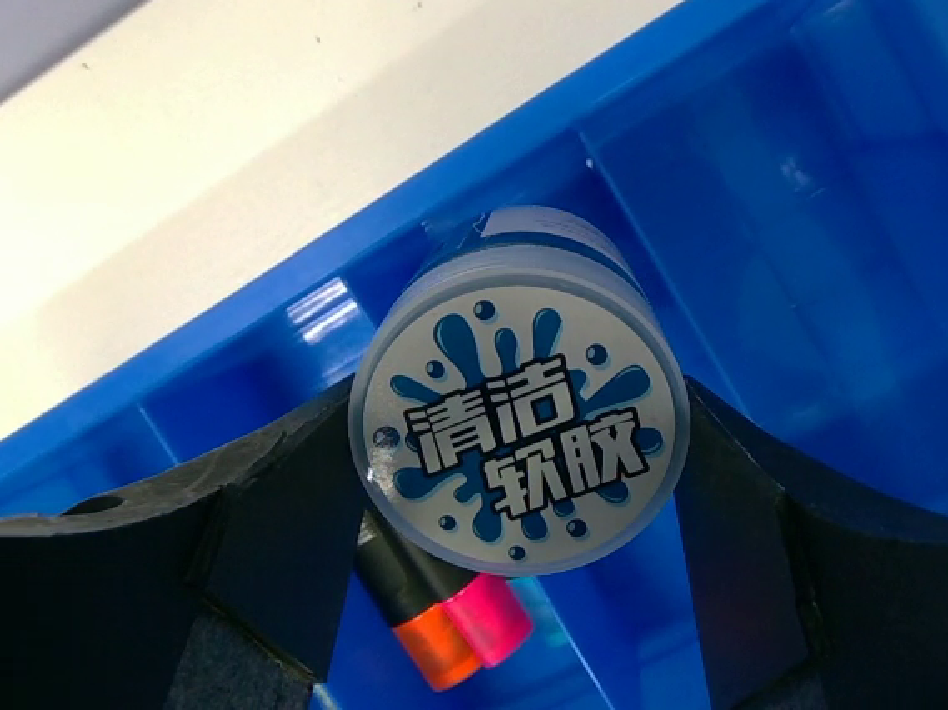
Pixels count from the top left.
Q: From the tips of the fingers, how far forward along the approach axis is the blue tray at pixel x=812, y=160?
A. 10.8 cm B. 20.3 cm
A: A
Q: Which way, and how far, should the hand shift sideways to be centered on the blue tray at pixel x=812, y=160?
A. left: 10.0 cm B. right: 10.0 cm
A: B
